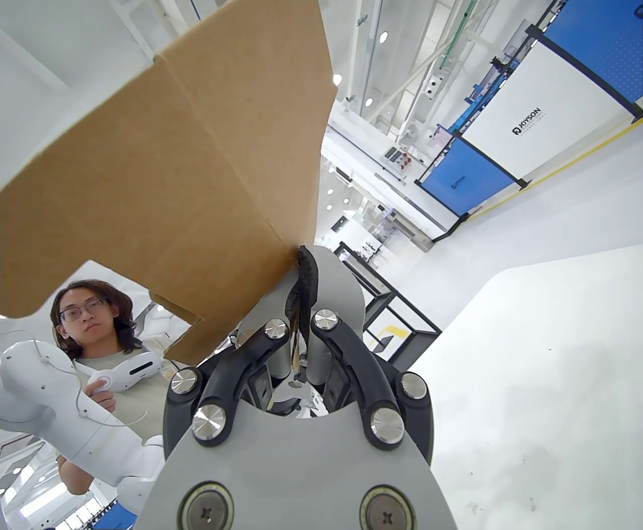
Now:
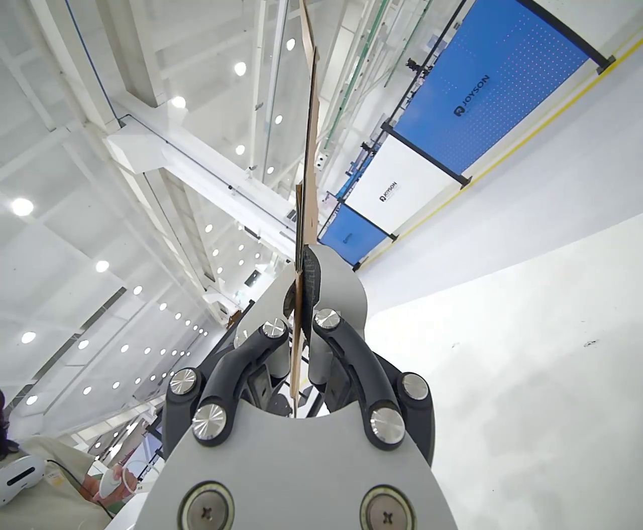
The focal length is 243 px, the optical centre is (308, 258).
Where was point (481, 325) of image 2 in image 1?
out of view
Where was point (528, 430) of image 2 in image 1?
out of view
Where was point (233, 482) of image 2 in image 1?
on the gripper
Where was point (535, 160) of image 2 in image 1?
out of view
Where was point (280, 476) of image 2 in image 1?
on the gripper
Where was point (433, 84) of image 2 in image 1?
out of view
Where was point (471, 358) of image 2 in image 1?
out of view
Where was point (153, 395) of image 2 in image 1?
hidden
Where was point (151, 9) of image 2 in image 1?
out of view
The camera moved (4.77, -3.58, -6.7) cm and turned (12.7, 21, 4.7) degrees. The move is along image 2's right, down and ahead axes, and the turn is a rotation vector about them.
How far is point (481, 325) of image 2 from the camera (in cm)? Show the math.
Match in image 1: out of view, so can't triangulate
Depth ≈ 32.9 cm
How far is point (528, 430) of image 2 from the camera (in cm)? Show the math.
Match in image 1: out of view, so can't triangulate
Depth ≈ 19.5 cm
